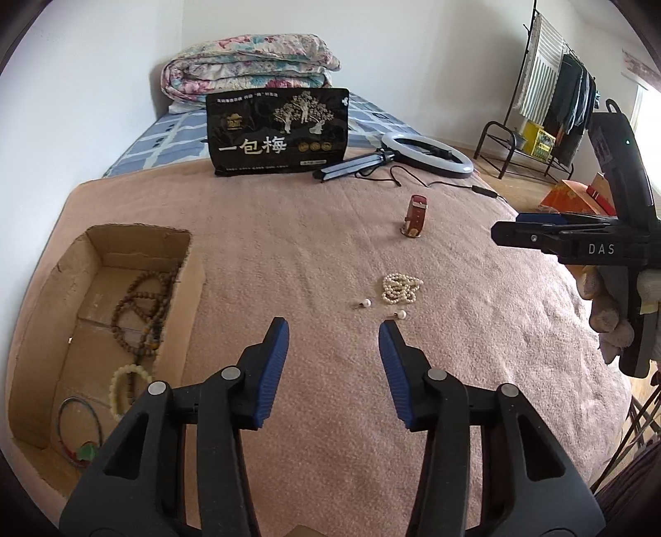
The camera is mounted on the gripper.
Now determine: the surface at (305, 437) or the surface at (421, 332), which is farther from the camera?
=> Out of the surface at (305, 437) and the surface at (421, 332), the one further from the camera is the surface at (421, 332).
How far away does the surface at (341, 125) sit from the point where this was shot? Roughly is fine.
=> The surface at (341, 125) sits 39 centimeters from the camera.
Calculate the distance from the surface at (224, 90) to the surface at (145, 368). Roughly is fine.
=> The surface at (224, 90) and the surface at (145, 368) are 101 centimeters apart.
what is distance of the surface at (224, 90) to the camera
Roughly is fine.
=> In this image, the depth of the surface at (224, 90) is roughly 77 centimeters.
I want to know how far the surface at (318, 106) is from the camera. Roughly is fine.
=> The range from the camera to the surface at (318, 106) is 36 centimeters.
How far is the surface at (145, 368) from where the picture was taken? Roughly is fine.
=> The surface at (145, 368) is at a depth of 16 centimeters.
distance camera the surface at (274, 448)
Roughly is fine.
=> The camera is separated from the surface at (274, 448) by 15 centimeters.
